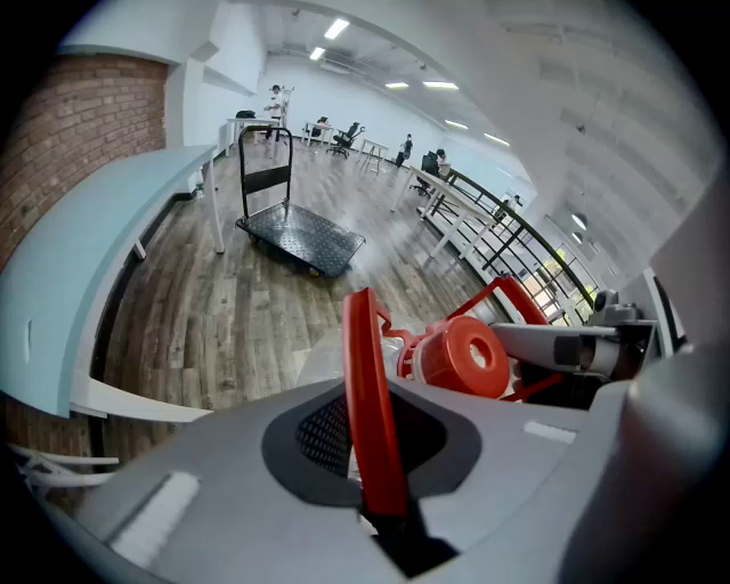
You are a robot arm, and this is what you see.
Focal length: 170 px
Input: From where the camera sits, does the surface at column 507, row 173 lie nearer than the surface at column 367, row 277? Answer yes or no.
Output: No.
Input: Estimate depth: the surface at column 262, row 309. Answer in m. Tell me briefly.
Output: 0.9 metres or so.
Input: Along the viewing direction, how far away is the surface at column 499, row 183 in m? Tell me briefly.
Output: Its depth is about 4.6 metres.
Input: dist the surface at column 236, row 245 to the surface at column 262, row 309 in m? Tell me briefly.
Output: Approximately 0.6 metres.
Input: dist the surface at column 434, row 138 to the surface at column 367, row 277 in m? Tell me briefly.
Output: roughly 7.8 metres
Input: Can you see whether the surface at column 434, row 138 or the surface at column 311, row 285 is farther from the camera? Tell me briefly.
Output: The surface at column 434, row 138 is the farther one.
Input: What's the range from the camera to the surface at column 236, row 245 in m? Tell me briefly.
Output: Around 1.1 metres.
